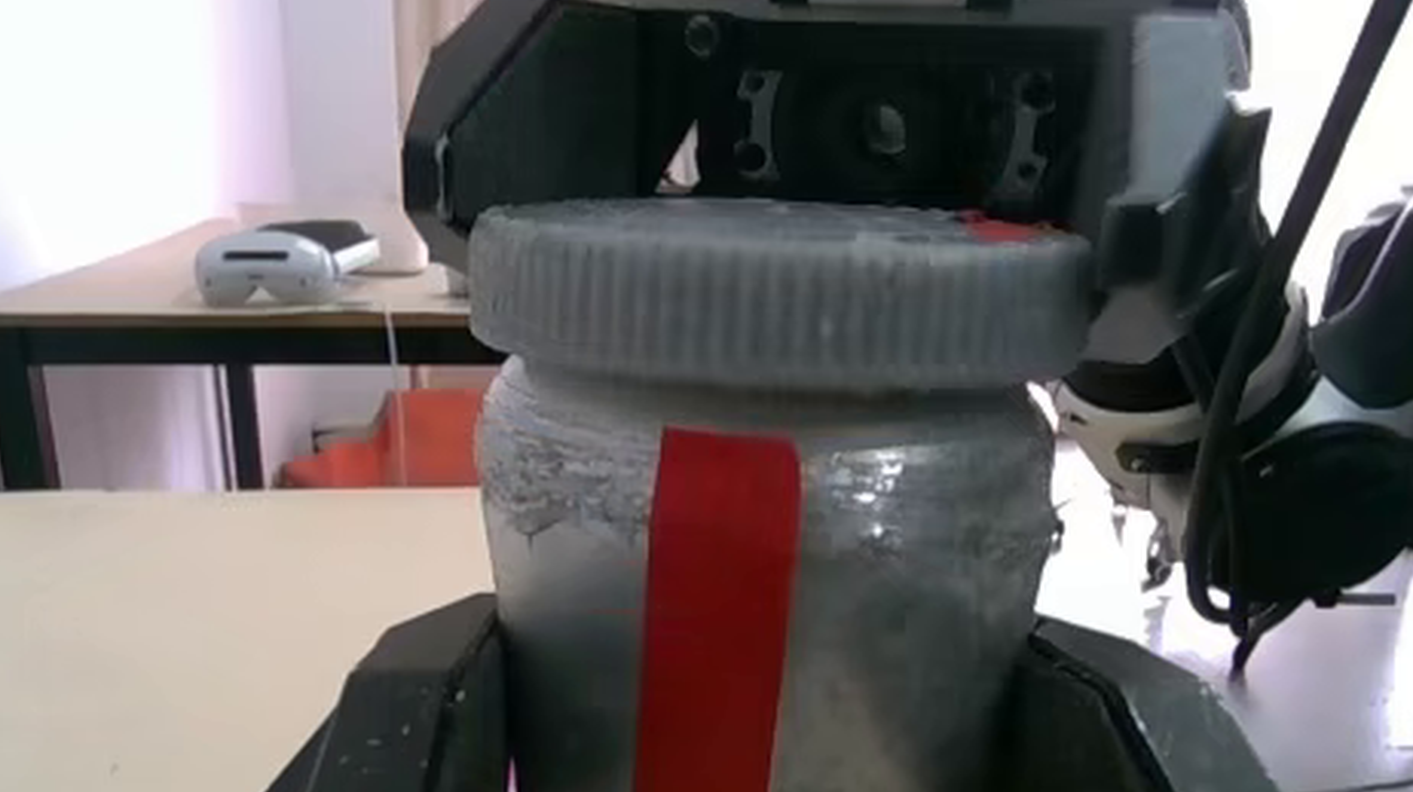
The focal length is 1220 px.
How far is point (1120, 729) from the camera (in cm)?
7.7
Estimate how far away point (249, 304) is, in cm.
130.4
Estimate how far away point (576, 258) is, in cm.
7.8
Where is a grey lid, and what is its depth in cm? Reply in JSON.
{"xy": [805, 298], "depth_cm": 7.3}
